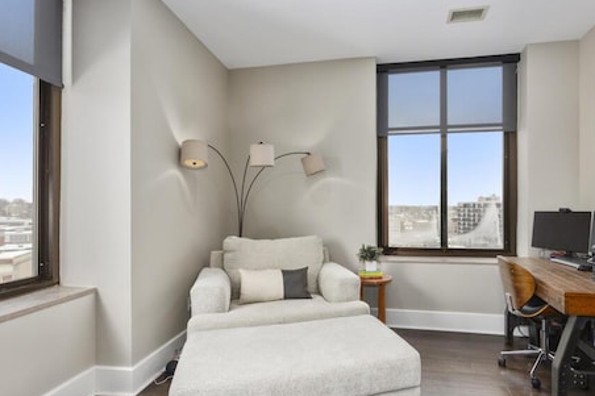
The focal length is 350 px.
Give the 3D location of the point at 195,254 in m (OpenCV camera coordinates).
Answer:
(-0.86, 0.50, 3.11)

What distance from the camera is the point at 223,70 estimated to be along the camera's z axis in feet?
12.3

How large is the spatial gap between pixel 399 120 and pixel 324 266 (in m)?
1.74

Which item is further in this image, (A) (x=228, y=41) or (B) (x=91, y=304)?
(A) (x=228, y=41)

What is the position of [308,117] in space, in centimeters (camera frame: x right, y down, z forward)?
(14, -83, 361)

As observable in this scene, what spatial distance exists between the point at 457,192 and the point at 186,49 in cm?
283

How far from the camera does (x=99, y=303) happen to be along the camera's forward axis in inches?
92.5

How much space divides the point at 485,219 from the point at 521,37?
5.55ft

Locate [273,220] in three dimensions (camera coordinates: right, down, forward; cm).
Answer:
(-23, 24, 366)

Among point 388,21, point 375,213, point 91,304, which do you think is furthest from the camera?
point 375,213

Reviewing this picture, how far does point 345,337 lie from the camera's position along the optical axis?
1892mm

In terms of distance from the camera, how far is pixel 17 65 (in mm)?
2114

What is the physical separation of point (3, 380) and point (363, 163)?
2914 mm

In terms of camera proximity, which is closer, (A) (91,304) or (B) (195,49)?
(A) (91,304)

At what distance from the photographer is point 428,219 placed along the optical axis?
348 centimetres

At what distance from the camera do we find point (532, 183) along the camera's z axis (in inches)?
117

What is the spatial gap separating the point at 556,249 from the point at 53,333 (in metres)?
3.59

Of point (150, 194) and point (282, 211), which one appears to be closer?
point (150, 194)

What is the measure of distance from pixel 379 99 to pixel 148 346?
9.96 feet

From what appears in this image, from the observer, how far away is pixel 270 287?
2694mm

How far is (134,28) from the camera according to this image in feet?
7.85

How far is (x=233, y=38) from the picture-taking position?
10.5 ft

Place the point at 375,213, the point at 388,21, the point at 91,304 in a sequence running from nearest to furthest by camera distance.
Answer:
the point at 91,304
the point at 388,21
the point at 375,213
